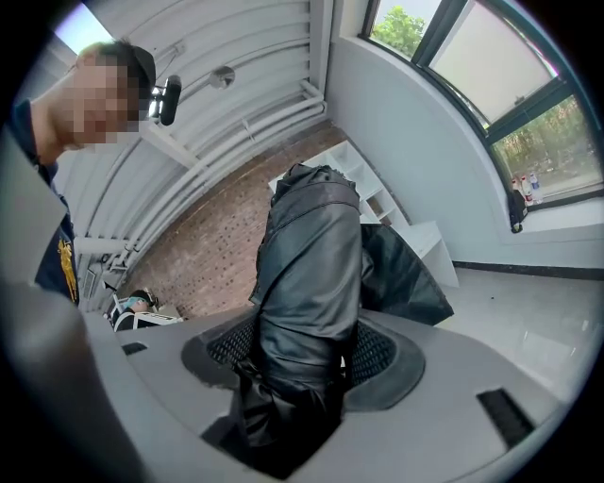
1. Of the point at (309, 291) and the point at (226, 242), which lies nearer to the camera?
the point at (309, 291)
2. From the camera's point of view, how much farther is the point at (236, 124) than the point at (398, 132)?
0.38 meters
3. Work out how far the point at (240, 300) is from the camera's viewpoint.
1.64 meters
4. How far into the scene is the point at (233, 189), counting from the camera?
1.71 meters
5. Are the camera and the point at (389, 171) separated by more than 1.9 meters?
no
